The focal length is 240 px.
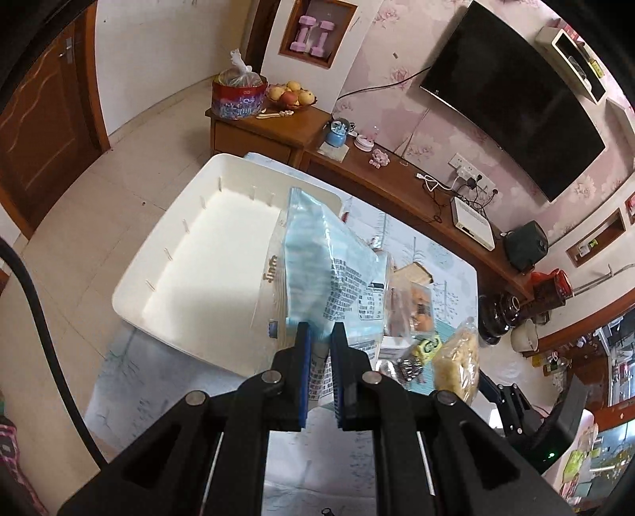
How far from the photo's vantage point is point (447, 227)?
1.118 m

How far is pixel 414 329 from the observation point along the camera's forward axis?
0.343 meters

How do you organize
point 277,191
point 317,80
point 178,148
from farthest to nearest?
1. point 178,148
2. point 317,80
3. point 277,191

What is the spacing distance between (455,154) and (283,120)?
3.155 ft

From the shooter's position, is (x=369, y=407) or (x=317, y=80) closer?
(x=369, y=407)

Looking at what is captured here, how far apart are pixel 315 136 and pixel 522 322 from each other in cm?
199.5

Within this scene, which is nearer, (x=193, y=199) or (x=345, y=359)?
(x=345, y=359)

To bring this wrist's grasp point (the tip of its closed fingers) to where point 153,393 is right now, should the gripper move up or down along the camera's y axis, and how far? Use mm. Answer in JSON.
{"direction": "down", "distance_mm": 143}

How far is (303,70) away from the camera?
3.049ft

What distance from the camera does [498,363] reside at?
1315 millimetres

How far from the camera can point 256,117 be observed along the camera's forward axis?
2.905ft

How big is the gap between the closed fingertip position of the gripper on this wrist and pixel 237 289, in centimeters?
26.7

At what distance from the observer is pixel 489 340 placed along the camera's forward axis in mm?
1243

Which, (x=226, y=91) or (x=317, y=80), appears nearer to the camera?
(x=226, y=91)

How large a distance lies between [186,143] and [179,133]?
0.162 metres

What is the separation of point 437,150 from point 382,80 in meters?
0.505

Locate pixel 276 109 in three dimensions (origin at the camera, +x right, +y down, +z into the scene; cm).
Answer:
(-18.4, -74.2, 95.3)

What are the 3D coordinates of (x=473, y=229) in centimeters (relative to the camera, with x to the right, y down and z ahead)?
(87.1, -21.9, 113.9)

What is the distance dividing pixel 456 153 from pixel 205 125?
1740 millimetres

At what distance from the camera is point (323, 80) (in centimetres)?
96.5

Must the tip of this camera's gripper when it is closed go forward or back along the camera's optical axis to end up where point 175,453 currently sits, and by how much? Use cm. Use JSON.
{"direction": "back", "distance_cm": 8.9}

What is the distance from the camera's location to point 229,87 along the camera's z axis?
2.327 ft

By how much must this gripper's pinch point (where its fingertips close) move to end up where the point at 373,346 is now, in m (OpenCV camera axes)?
(0.040, 0.018, 0.028)

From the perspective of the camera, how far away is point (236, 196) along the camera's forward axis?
444 millimetres

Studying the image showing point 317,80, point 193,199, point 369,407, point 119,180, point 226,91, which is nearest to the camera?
point 369,407

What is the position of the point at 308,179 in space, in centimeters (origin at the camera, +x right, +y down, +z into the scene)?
(-1.7, -20.2, 52.5)

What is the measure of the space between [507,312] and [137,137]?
9.182ft
